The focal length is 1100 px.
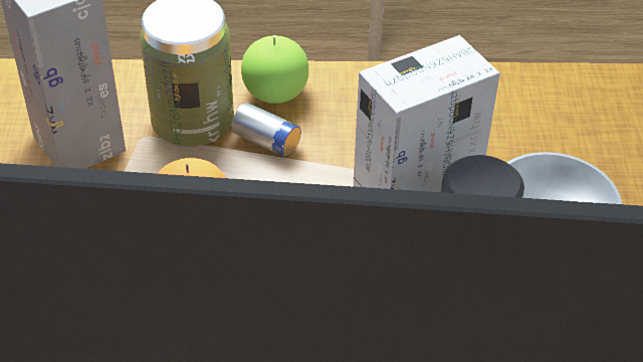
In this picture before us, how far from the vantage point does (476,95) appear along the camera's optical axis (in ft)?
2.96

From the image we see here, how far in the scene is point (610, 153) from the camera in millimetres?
1087

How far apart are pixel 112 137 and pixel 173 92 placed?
8.0cm

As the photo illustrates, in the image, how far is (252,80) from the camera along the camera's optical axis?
1.10 meters

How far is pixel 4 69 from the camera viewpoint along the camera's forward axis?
116.2cm

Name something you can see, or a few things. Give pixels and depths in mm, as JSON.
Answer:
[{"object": "jar", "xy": [187, 69], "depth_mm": 1006}, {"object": "battery", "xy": [266, 130], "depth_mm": 1059}, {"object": "box", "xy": [422, 116], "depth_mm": 883}]

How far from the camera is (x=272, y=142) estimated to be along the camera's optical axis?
1.06 m

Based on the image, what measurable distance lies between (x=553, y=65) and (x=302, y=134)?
0.950ft

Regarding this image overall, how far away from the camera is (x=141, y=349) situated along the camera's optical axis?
0.41 meters

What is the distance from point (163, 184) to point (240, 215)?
27 millimetres

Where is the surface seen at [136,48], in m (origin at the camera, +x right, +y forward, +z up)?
(-0.432, 2.564, 0.308)

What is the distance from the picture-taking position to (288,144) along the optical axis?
3.483 feet

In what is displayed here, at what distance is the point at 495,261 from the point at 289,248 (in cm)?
6.8

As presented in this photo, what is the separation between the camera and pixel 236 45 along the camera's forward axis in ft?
8.46

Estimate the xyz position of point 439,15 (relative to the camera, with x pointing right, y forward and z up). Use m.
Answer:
(0.286, 2.671, 0.401)
